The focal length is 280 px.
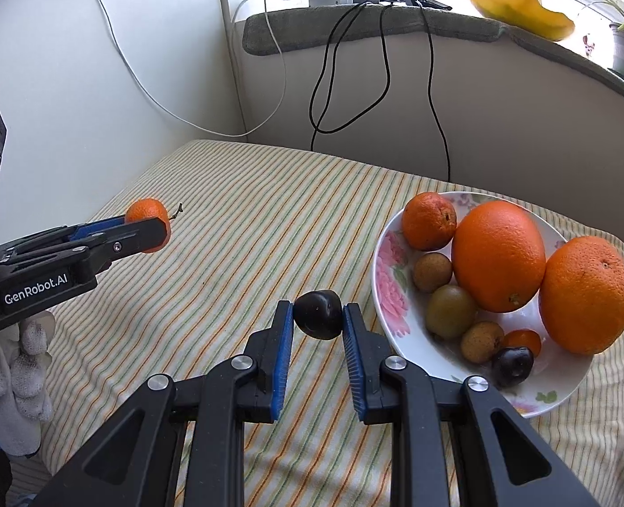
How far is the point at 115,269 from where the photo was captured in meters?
0.225

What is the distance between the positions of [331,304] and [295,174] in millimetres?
210

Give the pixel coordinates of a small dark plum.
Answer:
[318, 314]

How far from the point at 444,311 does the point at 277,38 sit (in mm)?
467

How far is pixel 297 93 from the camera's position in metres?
0.417

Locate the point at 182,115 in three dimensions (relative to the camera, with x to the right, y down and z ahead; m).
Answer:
(-0.223, -0.234, 0.391)

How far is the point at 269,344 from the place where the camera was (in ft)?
0.296

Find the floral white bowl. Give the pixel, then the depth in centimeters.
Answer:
[387, 263], 16.9 centimeters

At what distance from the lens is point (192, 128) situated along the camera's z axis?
0.421 metres

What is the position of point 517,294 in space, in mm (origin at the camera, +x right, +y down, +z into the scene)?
(114, 24, 120)

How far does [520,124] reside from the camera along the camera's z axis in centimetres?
27.9

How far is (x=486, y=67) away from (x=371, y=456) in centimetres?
43.4

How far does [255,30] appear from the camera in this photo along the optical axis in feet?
1.166

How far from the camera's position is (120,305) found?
0.194m

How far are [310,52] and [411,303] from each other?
0.407 m

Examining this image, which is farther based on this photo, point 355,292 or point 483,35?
point 483,35

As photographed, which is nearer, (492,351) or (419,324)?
(492,351)

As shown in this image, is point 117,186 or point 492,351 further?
point 117,186

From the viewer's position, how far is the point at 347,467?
11.1 centimetres
